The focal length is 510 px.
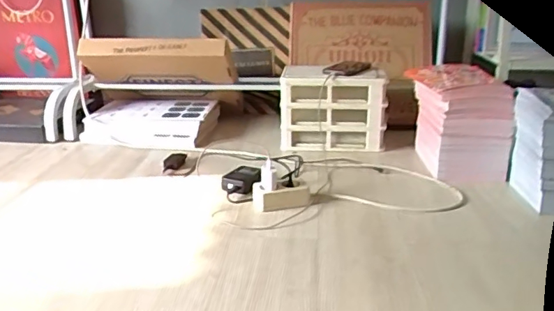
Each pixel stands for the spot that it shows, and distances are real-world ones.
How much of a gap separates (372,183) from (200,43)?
0.58 metres

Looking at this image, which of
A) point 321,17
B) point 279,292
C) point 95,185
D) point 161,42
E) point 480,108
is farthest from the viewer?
point 321,17

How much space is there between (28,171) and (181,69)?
1.624ft

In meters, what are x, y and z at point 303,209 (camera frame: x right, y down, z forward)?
(0.055, 0.111, 1.039)

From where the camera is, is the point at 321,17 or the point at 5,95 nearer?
the point at 321,17

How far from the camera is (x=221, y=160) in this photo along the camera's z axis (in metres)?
1.35

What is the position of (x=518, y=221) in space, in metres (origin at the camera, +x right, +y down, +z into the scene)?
(0.463, 0.127, 0.976)

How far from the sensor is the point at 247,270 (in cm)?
84.0

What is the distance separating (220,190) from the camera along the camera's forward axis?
1123 mm

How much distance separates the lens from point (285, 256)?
35.06 inches

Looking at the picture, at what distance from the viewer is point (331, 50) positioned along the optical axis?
1546 mm

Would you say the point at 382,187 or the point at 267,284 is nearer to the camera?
the point at 267,284

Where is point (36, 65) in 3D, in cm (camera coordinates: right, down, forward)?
(-84.6, -31.8, 178.8)

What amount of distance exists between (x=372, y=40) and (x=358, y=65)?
9.1cm

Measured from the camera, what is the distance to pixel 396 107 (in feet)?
4.93

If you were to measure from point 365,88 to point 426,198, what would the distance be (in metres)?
0.36

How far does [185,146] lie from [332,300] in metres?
0.79

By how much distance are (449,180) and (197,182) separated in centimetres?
58.4

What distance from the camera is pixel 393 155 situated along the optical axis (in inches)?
53.88

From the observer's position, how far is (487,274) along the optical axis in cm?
80.2

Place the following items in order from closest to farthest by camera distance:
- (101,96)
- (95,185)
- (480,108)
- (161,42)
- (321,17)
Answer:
(480,108) → (95,185) → (161,42) → (321,17) → (101,96)

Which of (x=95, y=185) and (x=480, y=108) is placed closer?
(x=480, y=108)

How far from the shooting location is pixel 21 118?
66.16 inches
